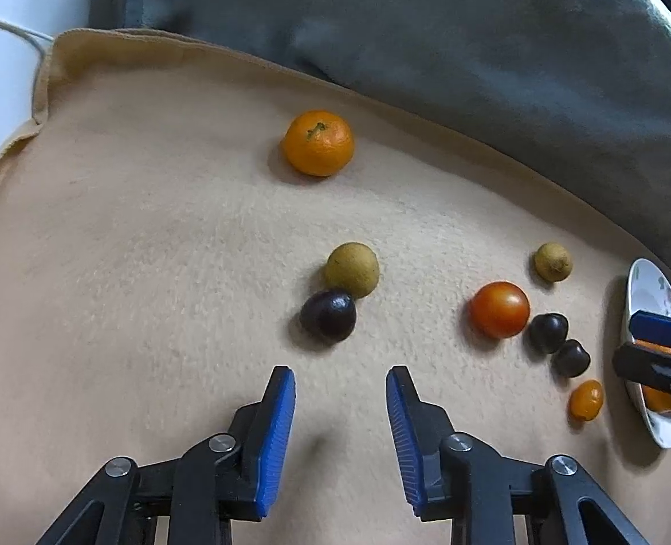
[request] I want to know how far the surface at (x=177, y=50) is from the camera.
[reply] Around 0.161 meters.
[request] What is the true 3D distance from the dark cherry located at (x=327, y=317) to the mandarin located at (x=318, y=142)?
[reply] Around 0.084 meters.
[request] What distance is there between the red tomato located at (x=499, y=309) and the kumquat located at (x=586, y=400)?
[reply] About 0.096 meters apart.
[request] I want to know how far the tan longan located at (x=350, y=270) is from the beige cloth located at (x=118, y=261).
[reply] Estimated: 0.101 meters.
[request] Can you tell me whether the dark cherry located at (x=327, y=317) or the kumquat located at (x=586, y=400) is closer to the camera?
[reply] The dark cherry, by the look of it.
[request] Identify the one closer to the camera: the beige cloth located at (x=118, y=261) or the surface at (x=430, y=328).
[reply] The beige cloth located at (x=118, y=261), I think.
